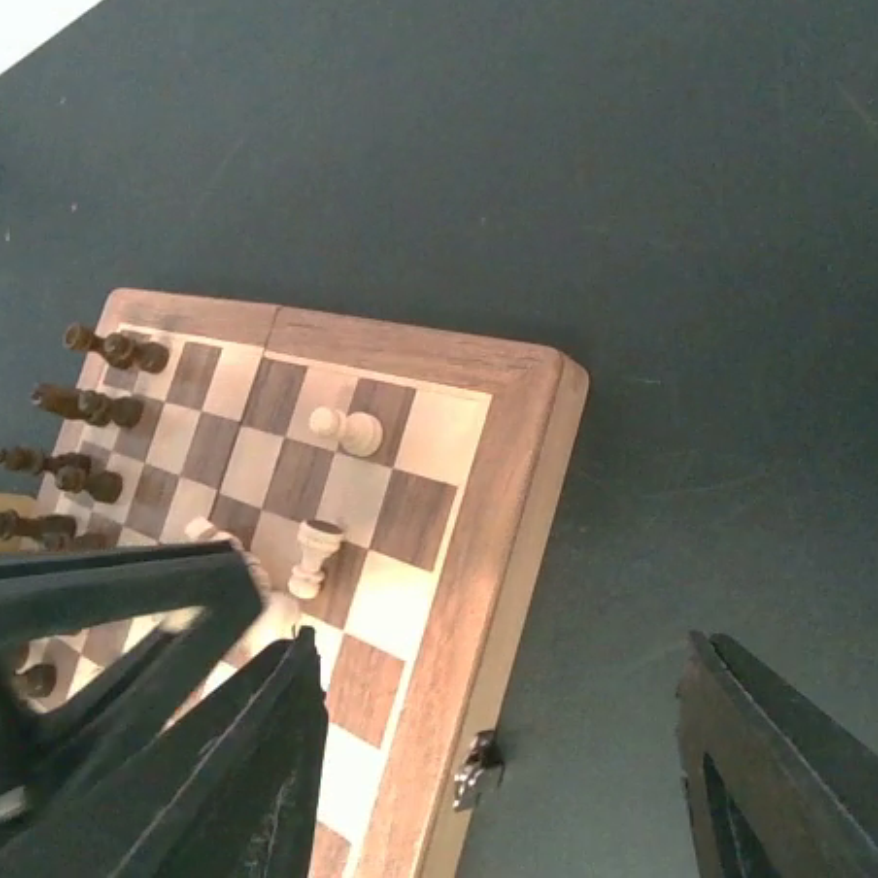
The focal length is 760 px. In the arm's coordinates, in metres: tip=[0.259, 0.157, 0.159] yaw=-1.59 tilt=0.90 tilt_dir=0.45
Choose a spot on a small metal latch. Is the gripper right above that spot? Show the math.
Small metal latch: at (478, 776)
Where the gripper would land: (759, 670)
Gap right in the picture ≈ -0.088 m
Gap up in the picture ≈ -0.032 m
Picture right, in the arm's axes = (cos(yaw), sin(yaw)) = (cos(-1.59), sin(-1.59)) = (-0.019, -1.000)
Picture up, in the arm's axes = (-sin(yaw), cos(yaw)) = (1.000, -0.019)
Move = gap right × picture right + gap up × picture up = -0.088 × (-0.019, -1.000) + (-0.032) × (1.000, -0.019) = (-0.030, 0.089) m
Goal = tip + move = (0.259, 0.157) + (-0.030, 0.089) = (0.229, 0.246) m
Length of the move = √((-0.030)² + 0.089²) = 0.094 m
Lined up (within 0.02 m)? 0.094 ≥ 0.02, so no
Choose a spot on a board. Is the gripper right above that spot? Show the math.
Board: at (443, 513)
Where the gripper would land: (759, 670)
Gap right in the picture ≈ -0.094 m
Gap up in the picture ≈ 0.052 m
Picture right, in the arm's axes = (cos(yaw), sin(yaw)) = (cos(-1.59), sin(-1.59)) = (-0.019, -1.000)
Picture up, in the arm's axes = (-sin(yaw), cos(yaw)) = (1.000, -0.019)
Move = gap right × picture right + gap up × picture up = -0.094 × (-0.019, -1.000) + 0.052 × (1.000, -0.019) = (0.054, 0.093) m
Goal = tip + move = (0.259, 0.157) + (0.054, 0.093) = (0.313, 0.250) m
Length of the move = √(0.054² + 0.093²) = 0.108 m
Lined up (within 0.02 m)? 0.108 ≥ 0.02, so no
